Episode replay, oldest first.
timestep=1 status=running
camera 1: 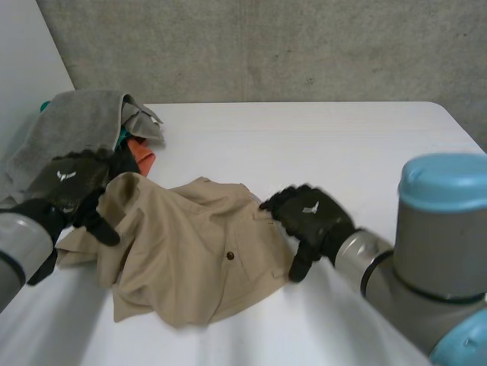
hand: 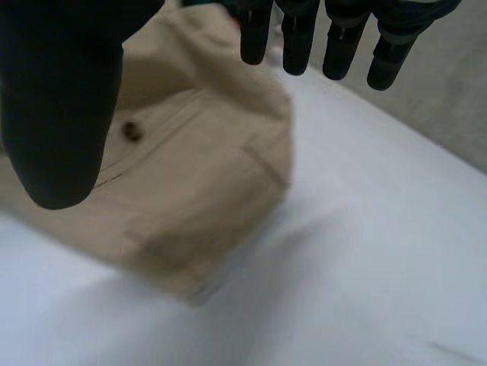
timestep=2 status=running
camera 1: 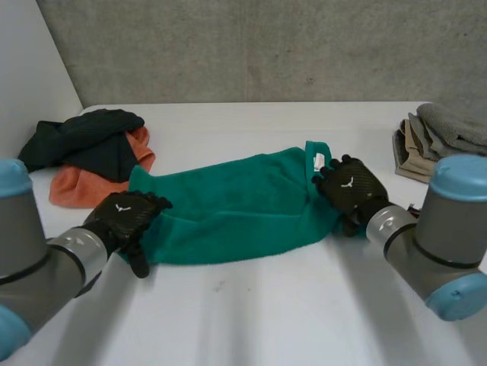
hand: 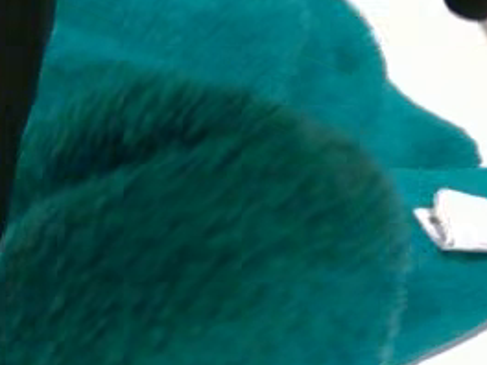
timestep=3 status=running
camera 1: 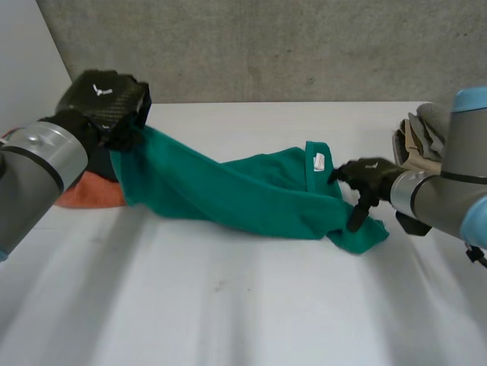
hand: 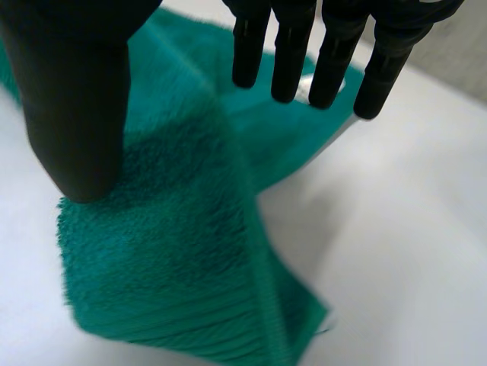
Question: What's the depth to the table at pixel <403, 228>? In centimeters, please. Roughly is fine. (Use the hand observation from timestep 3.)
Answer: 22

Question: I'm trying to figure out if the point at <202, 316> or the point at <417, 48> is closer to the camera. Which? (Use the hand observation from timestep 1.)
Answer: point at <202, 316>

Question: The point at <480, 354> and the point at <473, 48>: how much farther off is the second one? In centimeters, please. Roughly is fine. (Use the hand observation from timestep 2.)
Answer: 30

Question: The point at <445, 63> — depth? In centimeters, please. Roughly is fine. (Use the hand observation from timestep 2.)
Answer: 51

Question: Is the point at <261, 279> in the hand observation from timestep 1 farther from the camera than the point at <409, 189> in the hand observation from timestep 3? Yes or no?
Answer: No.

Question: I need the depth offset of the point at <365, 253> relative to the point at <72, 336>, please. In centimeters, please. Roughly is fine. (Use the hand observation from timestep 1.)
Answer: 10

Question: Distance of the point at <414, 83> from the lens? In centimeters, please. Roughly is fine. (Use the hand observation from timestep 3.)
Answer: 48

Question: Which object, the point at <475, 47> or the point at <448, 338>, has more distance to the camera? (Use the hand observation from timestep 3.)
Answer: point at <475, 47>

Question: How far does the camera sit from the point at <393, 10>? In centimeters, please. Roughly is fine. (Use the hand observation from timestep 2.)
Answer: 50

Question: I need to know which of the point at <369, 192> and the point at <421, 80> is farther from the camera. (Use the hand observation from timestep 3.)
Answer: point at <421, 80>

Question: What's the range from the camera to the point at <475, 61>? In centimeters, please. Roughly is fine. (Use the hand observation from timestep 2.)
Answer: 58

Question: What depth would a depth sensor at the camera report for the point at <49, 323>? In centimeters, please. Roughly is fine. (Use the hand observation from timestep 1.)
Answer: 16

